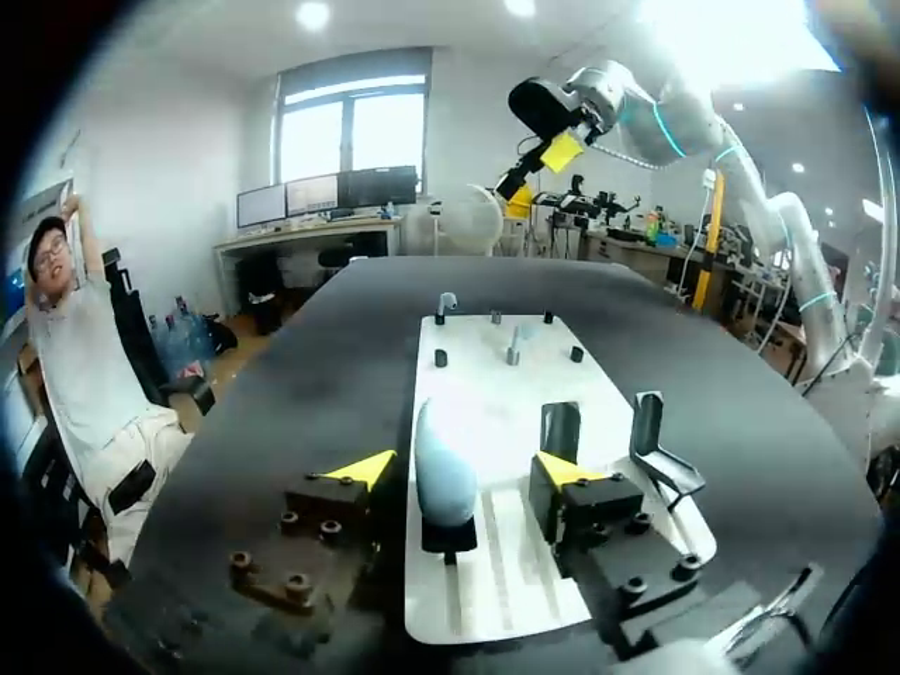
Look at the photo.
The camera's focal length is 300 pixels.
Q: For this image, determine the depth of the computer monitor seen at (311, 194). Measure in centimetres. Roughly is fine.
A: Approximately 200cm.
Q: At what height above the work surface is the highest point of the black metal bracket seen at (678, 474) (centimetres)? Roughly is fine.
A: Its top is 4cm up.
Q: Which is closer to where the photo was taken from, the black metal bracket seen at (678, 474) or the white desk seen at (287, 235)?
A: The black metal bracket.
